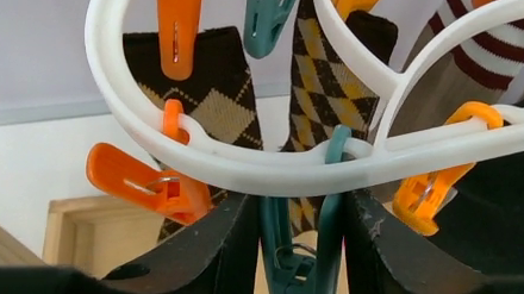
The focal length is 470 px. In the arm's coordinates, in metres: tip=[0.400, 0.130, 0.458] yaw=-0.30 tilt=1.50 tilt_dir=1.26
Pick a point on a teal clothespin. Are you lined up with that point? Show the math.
Teal clothespin: pixel (301, 280)
Where the gripper would land, going straight down: (301, 180)
Gap right in the image ≈ 0.001 m
Gap up in the image ≈ -0.029 m
Image right, in the arm's axes = (cos(yaw), sin(yaw)) = (cos(-0.30), sin(-0.30)) = (0.955, -0.296)
Image up, in the arm's axes = (-sin(yaw), cos(yaw)) = (0.296, 0.955)
Move = gap right × image right + gap up × image up = 0.001 × (0.955, -0.296) + (-0.029) × (0.296, 0.955) = (-0.008, -0.028) m
Goal = tip + move = (0.400, 0.130) + (-0.008, -0.028) = (0.392, 0.102) m
Distance to move = √((-0.008)² + (-0.028)²) = 0.029 m
Lined up (within 0.02 m)? 0.029 ≥ 0.02, so no
